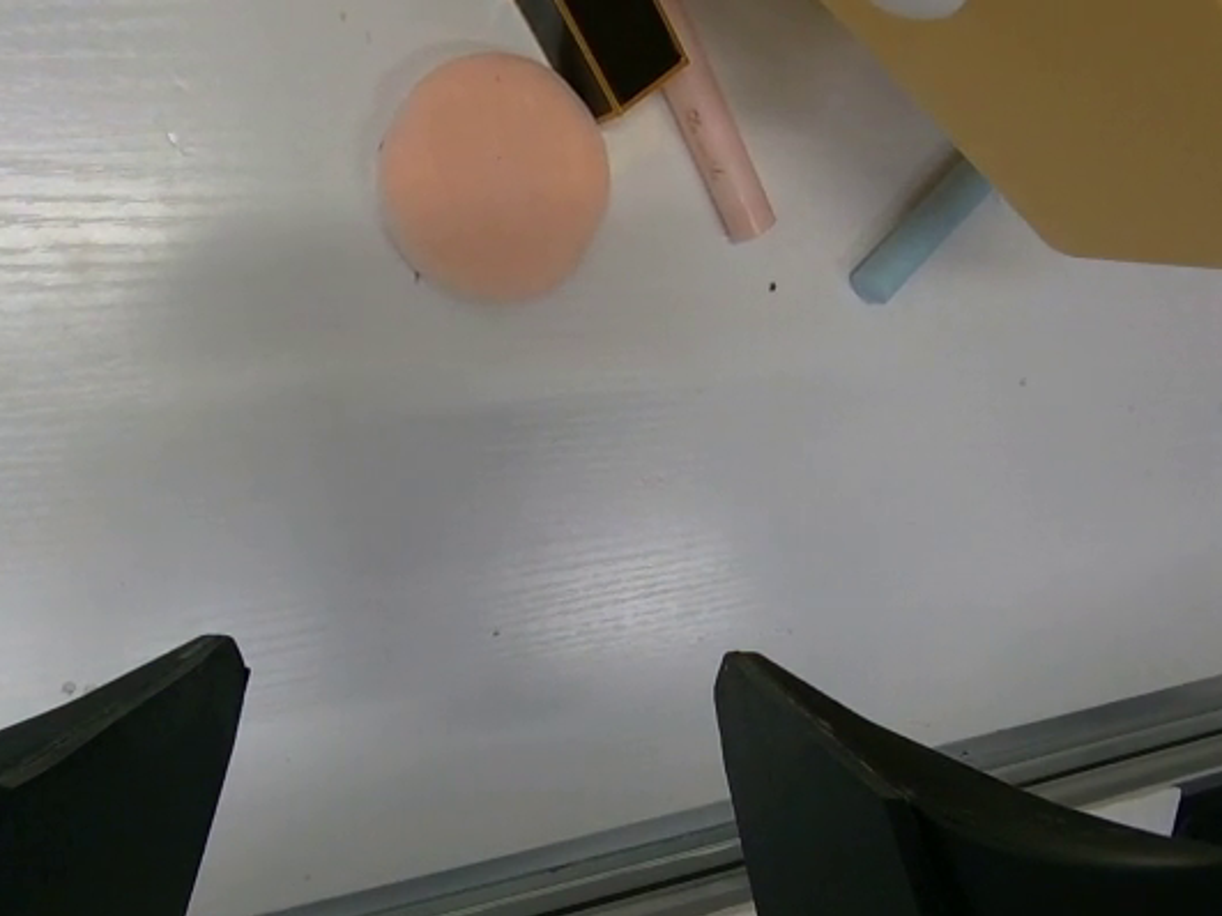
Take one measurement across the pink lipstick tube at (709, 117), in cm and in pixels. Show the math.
Physical span ≈ 1.5 cm
Opposite edges: (678, 131), (731, 108)
Span in the image = sqrt((731 - 678)^2 + (131 - 108)^2) = 58 px
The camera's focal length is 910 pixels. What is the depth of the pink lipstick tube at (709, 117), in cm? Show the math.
Depth = focal length * physical span / span in the image = 910 * 1.5 / 58 = 23.5 cm
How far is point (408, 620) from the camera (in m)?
0.259
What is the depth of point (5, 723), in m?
0.233
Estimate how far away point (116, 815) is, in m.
0.104
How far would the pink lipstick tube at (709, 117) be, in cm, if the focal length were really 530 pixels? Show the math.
Depth = focal length * physical span / span in the image = 530 * 1.5 / 58 = 13.7 cm
